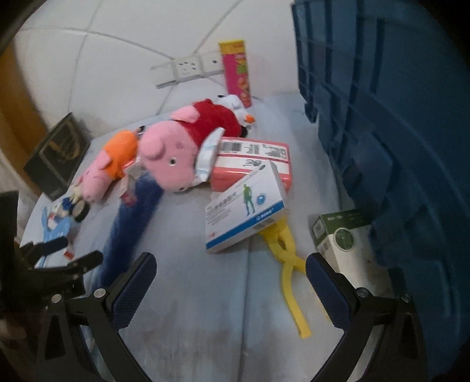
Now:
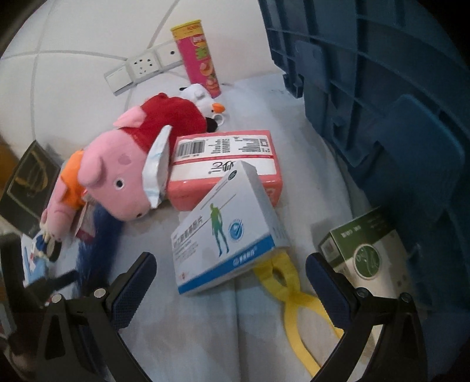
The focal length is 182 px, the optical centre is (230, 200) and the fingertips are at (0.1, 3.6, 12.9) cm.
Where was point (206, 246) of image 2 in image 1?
[237, 211]
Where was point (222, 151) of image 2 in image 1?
[254, 152]
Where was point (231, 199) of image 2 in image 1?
[259, 182]
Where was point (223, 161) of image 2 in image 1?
[254, 159]
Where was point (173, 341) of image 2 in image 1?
[193, 288]
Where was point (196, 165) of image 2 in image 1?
[235, 159]
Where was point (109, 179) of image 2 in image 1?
[165, 157]
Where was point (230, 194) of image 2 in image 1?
[259, 179]
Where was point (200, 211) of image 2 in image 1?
[234, 189]
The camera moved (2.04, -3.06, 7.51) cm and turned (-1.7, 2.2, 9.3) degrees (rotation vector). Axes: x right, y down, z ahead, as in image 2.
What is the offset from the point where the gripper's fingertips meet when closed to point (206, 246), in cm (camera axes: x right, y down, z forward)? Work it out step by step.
Same point in image 1: (237, 211)
Lens distortion: small
Corrected for the turn = (237, 211) rotated by (1.7, -2.2, -9.3) degrees = (231, 205)
Parallax in y = 205 - 246 = -41 px
Pixels from centre = 205 - 200 = 5 px
Depth = (focal length × move down - pixels from centre × move ahead) / parallax = (182 × (-3.06) - 5 × 7.51) / (-41) = (-556.92 - 37.55) / (-41) = -594.47 / (-41) = 14.5 cm
Right of the camera ≈ -2.0 cm
Down from the camera ≈ 3.8 cm
From the fingertips = (right, down, depth) - fingertips = (-2.0, 3.8, 14.5) - (0.1, 3.6, 12.9) = (-2.1, 0.2, 1.6) cm
Between the fingers? maybe
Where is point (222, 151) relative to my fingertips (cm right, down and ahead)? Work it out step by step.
Same point in image 1: (254, 152)
Lens distortion: small
Corrected for the turn = (254, 152) rotated by (1.7, -2.2, -9.3) degrees = (239, 144)
Parallax in x = 239 - 222 = 17 px
Pixels from centre = 239 - 230 = 9 px
Depth = (focal length × move right - pixels from centre × move ahead) / parallax = (182 × 2.04 - 9 × 7.51) / 17 = (371.28 - 67.59) / 17 = 303.69 / 17 = 17.9 cm
Right of the camera ≈ -0.8 cm
Down from the camera ≈ -5.0 cm
From the fingertips = (right, down, depth) - fingertips = (-0.8, -5.0, 17.9) - (0.1, 3.6, 12.9) = (-0.9, -8.6, 5.0) cm
Between the fingers? no
